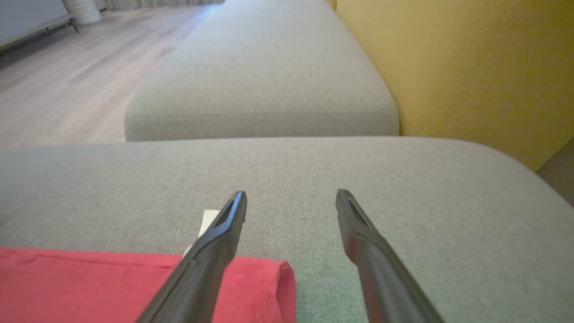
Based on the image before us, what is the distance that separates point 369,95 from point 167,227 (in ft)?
1.329

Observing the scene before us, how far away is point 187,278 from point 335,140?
26.5 cm

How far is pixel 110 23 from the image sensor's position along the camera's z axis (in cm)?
222.5

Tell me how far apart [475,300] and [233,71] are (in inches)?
19.23

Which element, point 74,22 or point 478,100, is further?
point 74,22

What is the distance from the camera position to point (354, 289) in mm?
152

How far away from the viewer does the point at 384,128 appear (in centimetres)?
41.9

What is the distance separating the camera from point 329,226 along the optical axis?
186 millimetres

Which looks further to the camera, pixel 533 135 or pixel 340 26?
pixel 340 26

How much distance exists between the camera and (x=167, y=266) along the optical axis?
15.5cm

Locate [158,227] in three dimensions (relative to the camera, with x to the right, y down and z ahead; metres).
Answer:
(-0.107, 0.040, 0.182)

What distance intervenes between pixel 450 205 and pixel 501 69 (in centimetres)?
24.8

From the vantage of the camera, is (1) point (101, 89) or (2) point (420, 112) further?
(1) point (101, 89)

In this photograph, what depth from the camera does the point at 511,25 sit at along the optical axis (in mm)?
262

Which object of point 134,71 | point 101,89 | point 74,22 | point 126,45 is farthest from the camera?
point 74,22

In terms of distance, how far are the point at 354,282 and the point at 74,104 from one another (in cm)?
154.0

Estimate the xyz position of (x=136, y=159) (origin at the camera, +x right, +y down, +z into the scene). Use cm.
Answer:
(-17.5, -2.2, 25.4)

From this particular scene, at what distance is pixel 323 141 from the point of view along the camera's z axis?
292 mm

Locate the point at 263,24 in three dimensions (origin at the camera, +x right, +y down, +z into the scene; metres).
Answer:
(-0.073, -0.483, 0.679)

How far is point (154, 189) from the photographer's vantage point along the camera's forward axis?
0.706 feet

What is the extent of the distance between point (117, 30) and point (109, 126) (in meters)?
1.790

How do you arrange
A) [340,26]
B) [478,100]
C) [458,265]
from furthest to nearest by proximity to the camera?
[340,26], [478,100], [458,265]

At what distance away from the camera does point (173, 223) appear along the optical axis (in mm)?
185
